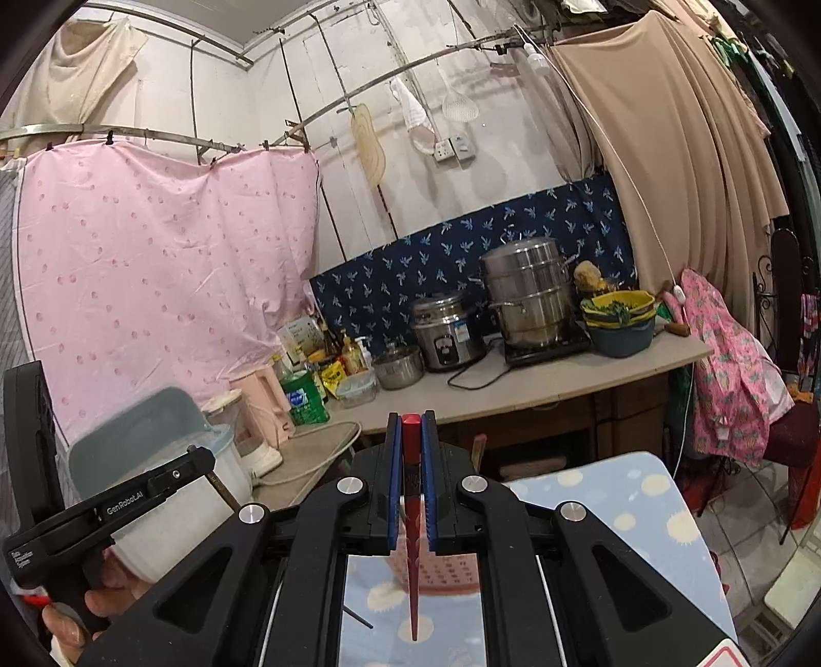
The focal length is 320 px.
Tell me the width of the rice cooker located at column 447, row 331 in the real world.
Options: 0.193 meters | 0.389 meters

0.193 meters

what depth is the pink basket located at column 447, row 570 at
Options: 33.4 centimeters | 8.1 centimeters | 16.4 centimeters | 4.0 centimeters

33.4 centimeters

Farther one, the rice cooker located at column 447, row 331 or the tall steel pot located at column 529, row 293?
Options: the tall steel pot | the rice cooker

the rice cooker

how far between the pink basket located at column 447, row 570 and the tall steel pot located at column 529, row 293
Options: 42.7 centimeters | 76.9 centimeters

76.9 centimeters

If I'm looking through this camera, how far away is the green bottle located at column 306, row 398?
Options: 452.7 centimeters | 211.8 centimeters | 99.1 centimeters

99.1 centimeters

